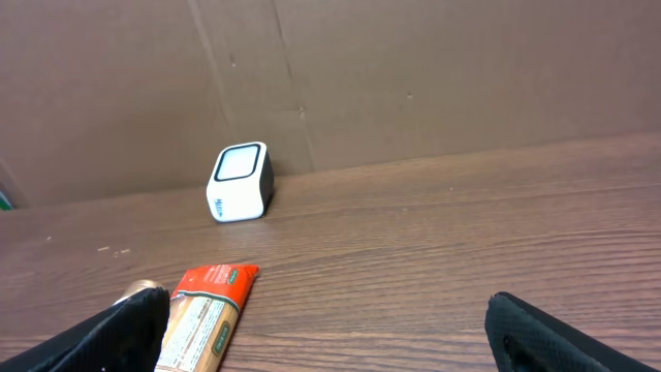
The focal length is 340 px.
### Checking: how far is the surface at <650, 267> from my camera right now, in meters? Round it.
0.31 m

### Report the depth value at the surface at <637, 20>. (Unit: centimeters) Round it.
48 cm

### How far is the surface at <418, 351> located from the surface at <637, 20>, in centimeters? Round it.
56 cm

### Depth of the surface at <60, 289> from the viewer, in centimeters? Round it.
47 cm

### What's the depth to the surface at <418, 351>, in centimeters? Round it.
28 cm

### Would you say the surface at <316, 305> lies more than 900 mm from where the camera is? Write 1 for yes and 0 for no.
0

